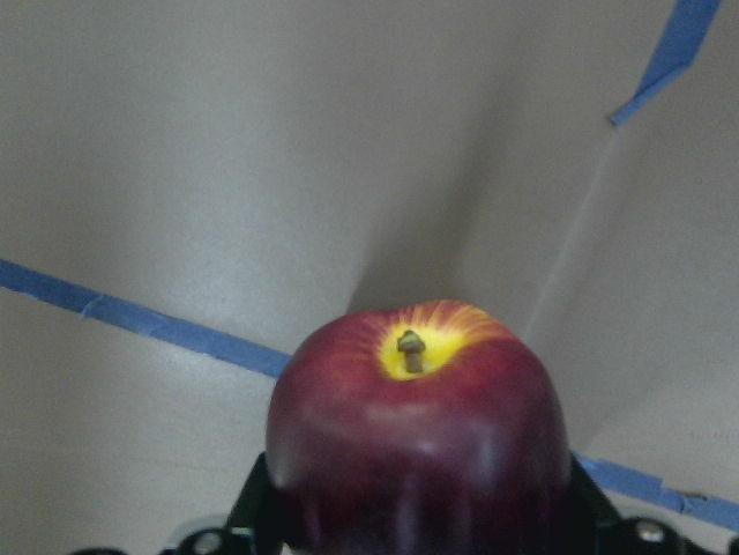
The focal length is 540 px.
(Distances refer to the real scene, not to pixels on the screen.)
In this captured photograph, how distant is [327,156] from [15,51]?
0.095m

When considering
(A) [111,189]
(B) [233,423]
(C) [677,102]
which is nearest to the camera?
(C) [677,102]

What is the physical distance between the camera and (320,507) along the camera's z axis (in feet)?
0.379

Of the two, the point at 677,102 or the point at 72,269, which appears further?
the point at 72,269

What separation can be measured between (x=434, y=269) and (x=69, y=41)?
122 mm

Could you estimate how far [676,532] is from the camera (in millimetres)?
104

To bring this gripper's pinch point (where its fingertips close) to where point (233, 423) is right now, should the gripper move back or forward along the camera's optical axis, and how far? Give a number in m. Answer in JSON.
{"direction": "forward", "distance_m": 0.023}

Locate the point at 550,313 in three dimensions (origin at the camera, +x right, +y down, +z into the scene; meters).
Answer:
(0.052, 0.011, 0.157)

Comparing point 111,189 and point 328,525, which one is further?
point 111,189

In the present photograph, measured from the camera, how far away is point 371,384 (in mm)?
122

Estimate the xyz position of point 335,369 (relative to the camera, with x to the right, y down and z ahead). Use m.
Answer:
(-0.009, 0.022, 0.128)

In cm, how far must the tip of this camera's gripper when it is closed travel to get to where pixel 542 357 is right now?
5.2

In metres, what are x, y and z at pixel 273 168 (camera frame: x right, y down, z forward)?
(-0.028, -0.031, 0.154)

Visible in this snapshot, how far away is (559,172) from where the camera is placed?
14.4 centimetres

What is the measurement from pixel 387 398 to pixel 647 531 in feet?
0.189

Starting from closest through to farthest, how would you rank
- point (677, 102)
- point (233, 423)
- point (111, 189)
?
point (677, 102), point (111, 189), point (233, 423)

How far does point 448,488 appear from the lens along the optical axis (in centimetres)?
10.9

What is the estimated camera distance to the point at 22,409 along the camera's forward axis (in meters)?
0.194

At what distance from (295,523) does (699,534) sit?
0.264ft

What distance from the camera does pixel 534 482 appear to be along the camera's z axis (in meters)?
0.114

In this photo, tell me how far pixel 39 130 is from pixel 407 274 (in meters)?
0.118

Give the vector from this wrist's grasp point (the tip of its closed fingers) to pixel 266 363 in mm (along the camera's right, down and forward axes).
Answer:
(-46, -30, 14)

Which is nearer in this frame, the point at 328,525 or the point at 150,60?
the point at 328,525

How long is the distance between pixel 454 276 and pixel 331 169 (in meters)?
0.047

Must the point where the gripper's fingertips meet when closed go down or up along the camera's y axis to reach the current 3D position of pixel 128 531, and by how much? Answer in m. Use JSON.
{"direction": "down", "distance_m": 0.040}

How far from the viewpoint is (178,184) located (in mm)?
159

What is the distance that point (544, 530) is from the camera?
0.382ft
